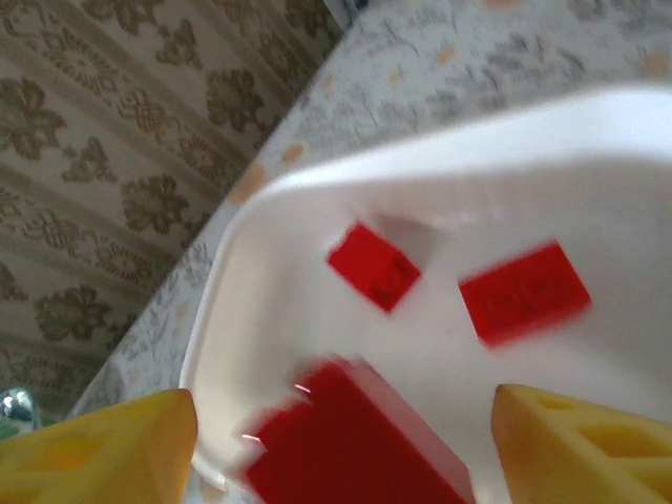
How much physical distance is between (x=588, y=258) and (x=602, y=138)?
0.181ft

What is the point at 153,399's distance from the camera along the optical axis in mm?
83

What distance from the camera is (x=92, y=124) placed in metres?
0.368

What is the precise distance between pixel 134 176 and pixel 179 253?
3.94 inches

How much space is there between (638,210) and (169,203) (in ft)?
1.348

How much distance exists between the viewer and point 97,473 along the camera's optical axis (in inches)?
2.31

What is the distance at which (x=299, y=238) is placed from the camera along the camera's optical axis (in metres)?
0.266

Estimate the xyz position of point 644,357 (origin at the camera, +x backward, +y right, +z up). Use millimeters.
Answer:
(-164, 123, -43)

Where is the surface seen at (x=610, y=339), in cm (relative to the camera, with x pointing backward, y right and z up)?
(-17.3, 11.6, -3.7)

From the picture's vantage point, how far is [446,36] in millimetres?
323

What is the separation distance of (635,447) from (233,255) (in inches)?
8.39

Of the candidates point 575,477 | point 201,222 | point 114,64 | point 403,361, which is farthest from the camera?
point 201,222

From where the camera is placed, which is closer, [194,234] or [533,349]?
[533,349]

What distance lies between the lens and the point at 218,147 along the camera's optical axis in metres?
0.451

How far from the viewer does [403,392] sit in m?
0.214

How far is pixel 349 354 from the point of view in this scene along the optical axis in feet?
0.790

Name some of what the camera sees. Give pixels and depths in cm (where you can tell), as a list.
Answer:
- white tub [242,242]: 25.0 cm
- blurred red brick [352,446]

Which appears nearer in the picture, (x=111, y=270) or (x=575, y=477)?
(x=575, y=477)
